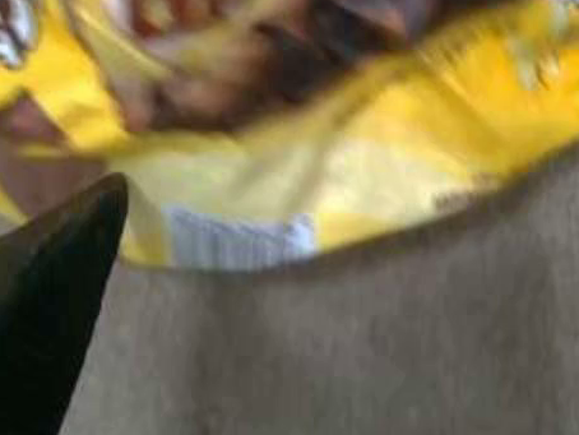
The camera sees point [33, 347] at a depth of 9.2 cm.
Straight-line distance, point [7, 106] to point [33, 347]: 5.9 cm.
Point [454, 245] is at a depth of 15.2 cm.
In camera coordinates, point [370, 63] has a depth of 13.1 cm.
